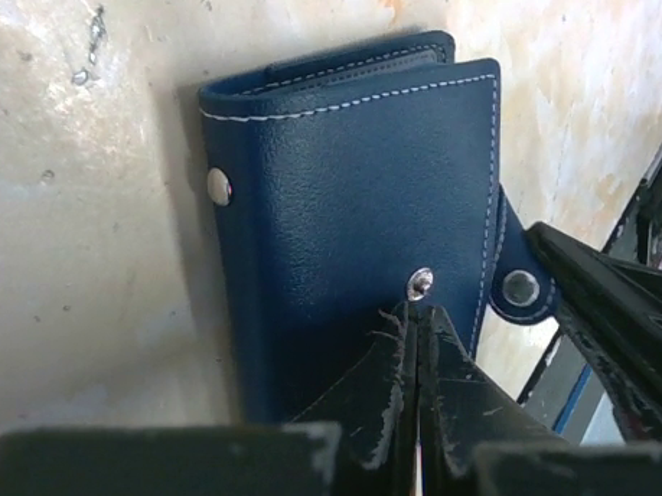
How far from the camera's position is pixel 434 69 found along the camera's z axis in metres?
0.125

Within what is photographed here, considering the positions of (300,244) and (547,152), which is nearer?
(300,244)

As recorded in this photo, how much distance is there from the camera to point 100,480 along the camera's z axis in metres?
0.034

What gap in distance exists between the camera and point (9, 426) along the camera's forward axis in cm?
10.1

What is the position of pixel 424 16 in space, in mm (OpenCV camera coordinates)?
(23, -57, 151)

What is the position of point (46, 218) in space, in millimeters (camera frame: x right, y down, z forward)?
(-41, -4, 96)

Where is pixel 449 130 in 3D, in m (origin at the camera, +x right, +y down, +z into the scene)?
(0.026, -0.025, 0.132)

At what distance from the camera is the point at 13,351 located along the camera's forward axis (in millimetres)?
98

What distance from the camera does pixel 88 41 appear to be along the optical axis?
9.3 centimetres

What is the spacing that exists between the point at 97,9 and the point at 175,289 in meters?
0.048

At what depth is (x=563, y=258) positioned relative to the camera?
0.164 meters

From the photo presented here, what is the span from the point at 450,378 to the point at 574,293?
0.084m

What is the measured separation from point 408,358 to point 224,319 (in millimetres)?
41

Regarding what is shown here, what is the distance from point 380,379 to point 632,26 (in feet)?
0.842

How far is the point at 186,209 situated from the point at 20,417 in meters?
0.041

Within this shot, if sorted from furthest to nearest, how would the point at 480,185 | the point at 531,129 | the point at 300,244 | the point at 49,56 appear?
the point at 531,129 > the point at 480,185 > the point at 300,244 > the point at 49,56

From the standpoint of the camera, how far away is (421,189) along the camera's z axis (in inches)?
5.27

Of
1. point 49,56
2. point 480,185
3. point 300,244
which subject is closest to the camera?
point 49,56

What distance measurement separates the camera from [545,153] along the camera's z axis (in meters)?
0.234

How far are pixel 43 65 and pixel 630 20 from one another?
27.0 centimetres

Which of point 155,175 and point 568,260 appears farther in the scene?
point 568,260

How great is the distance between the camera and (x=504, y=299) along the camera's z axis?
167 millimetres

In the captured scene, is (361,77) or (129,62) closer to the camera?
(129,62)
